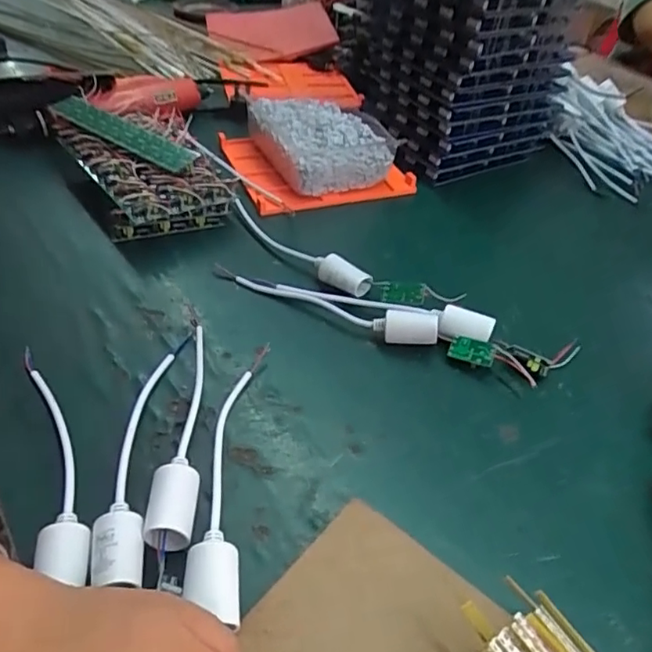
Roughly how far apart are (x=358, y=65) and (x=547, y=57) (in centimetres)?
29.3

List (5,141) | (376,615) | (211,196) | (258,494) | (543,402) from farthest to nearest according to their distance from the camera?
(5,141), (211,196), (543,402), (258,494), (376,615)

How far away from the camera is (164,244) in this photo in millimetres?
555

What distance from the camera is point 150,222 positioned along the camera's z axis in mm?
538

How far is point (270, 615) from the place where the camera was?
1.003 feet

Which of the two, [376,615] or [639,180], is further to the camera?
[639,180]

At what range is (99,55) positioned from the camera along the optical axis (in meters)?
0.929

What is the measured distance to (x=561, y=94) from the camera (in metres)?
0.704

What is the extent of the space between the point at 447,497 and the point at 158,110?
0.554 metres

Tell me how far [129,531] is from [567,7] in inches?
26.06

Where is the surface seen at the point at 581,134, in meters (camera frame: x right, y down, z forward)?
(0.339, -0.255, 0.753)

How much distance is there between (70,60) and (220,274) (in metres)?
0.588

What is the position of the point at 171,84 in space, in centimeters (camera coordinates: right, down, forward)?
(-20.7, -32.2, 75.4)

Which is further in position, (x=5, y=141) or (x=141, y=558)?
(x=5, y=141)

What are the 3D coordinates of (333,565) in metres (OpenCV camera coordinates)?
(0.005, 0.139, 0.328)

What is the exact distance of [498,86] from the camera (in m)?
0.631

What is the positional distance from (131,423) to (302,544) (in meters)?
0.146

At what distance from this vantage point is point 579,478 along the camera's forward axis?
0.391 metres

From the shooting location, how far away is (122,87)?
70.3cm

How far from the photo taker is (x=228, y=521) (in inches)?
13.75

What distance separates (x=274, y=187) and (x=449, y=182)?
0.703 feet

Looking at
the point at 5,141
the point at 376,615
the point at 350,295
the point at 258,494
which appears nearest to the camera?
the point at 376,615
